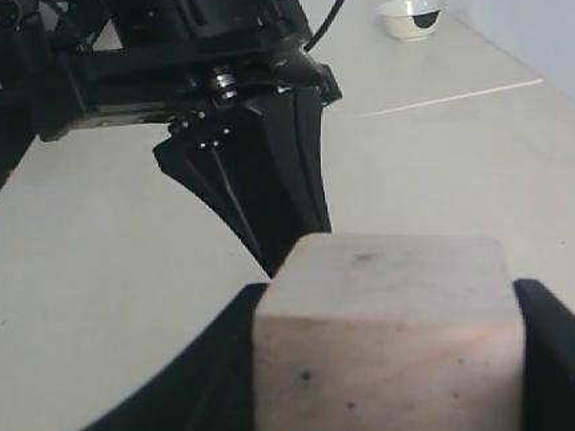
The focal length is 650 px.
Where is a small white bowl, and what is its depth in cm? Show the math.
Pixel: (410, 19)
Edges: (383, 21), (441, 16)
Apparent span = √((441 - 383)² + (21 - 16)²) = 58 px
Actual span ≈ 10.3 cm
Distance from the camera = focal length × actual span / apparent span = 650 × 10.3 / 58 = 115.4 cm
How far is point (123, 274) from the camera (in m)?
0.60
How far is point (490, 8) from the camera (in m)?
1.06
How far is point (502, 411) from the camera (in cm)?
9.4
